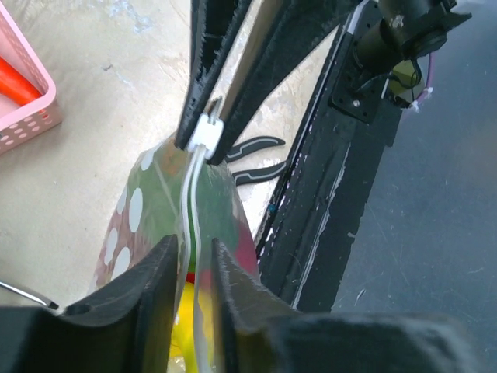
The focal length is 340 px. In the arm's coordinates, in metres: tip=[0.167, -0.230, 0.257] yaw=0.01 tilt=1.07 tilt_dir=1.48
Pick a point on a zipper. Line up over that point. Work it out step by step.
Zipper: pixel (188, 195)
Where the gripper would land: (194, 243)
Error right in the image ~ -0.006 m
Error up in the image ~ 0.017 m
Image right, in the arm's axes = (cos(yaw), sin(yaw)) = (cos(0.01), sin(0.01)) = (1.000, 0.010)
Image up, in the arm's axes = (-sin(yaw), cos(yaw)) = (-0.010, 1.000)
Move = error right * image right + error up * image up = -0.006 * (1.000, 0.010) + 0.017 * (-0.010, 1.000) = (-0.006, 0.017) m
Target = tip + move = (0.167, -0.230) + (-0.006, 0.017) = (0.161, -0.213) m
Length of the move = sqrt((-0.006)**2 + 0.017**2) = 0.018 m
Lined up already (within 0.02 m)? 0.018 < 0.02, so yes
